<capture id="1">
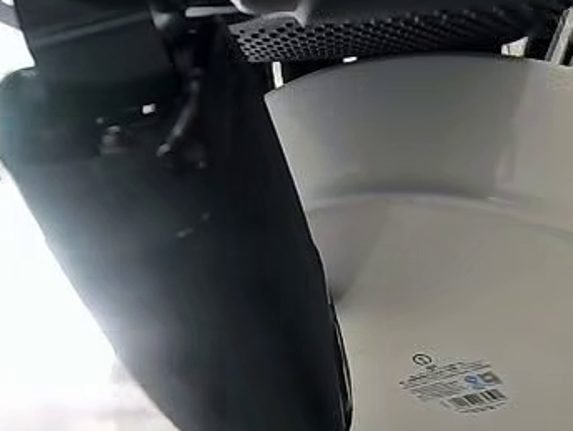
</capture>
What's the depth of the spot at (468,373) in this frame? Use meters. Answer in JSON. {"answer_m": 0.135}
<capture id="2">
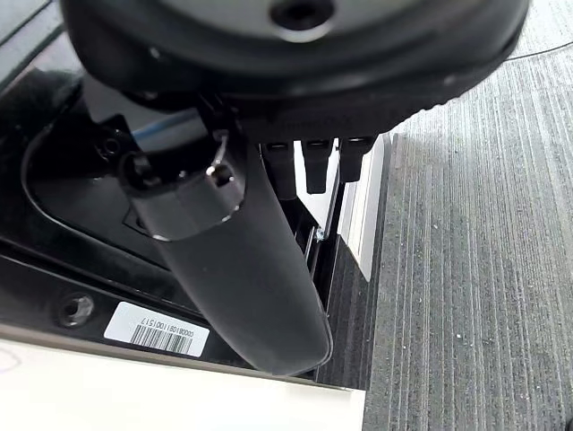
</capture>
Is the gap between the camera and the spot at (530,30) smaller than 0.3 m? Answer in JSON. {"answer": false}
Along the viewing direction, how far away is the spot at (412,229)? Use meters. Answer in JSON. {"answer_m": 0.683}
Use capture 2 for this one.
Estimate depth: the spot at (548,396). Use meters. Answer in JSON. {"answer_m": 0.422}
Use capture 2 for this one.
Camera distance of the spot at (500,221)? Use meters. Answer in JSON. {"answer_m": 0.602}
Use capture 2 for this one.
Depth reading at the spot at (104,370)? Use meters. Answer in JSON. {"answer_m": 0.086}
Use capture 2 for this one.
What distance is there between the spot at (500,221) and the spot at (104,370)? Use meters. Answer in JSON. {"answer_m": 0.752}
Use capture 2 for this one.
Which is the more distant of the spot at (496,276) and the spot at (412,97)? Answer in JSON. {"answer": "spot at (496,276)"}
